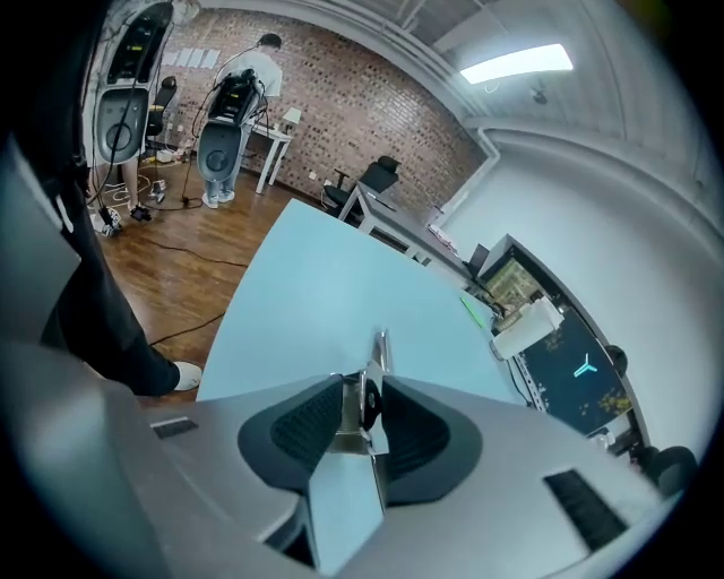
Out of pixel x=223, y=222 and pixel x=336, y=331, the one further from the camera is pixel x=223, y=222.
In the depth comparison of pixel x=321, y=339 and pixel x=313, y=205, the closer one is pixel x=321, y=339.
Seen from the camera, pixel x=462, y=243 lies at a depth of 2.07 metres.
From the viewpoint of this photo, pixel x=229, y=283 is 0.85 metres away.
